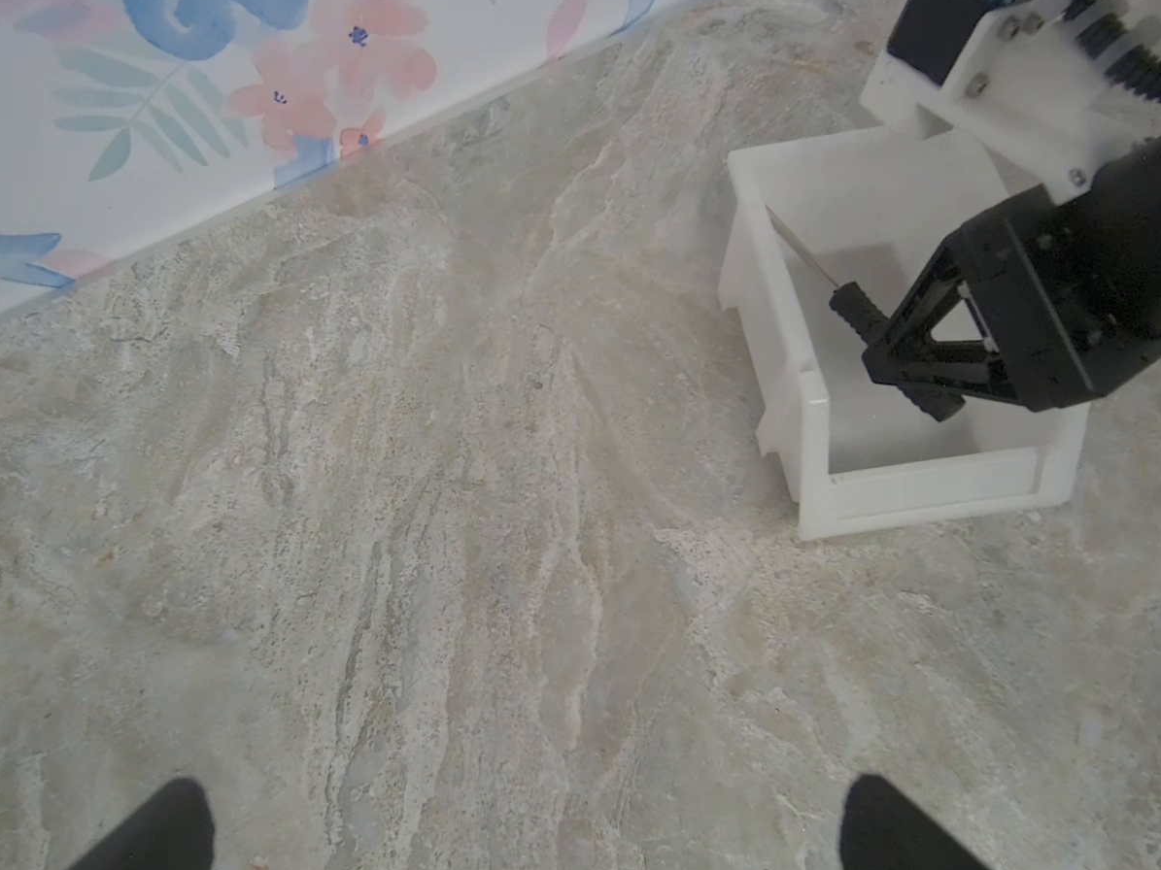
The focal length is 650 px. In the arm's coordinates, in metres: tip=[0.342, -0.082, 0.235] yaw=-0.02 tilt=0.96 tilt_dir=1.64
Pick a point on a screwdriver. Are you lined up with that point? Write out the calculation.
Screwdriver: pixel (939, 404)
Going straight down, the gripper lands at: (592, 791)
Offset right in the picture ≈ 0.157 m
Offset up in the picture ≈ 0.138 m
Picture right, in the arm's axes = (cos(yaw), sin(yaw)) = (cos(-0.02), sin(-0.02)) = (1.000, -0.020)
Picture up, in the arm's axes = (-sin(yaw), cos(yaw)) = (0.020, 1.000)
Move = offset right × picture right + offset up × picture up = 0.157 × (1.000, -0.020) + 0.138 × (0.020, 1.000) = (0.160, 0.135) m
Goal = tip + move = (0.342, -0.082) + (0.160, 0.135) = (0.502, 0.053) m
Length of the move = √(0.160² + 0.135²) = 0.209 m
Lined up (within 0.02 m)? 0.209 ≥ 0.02, so no
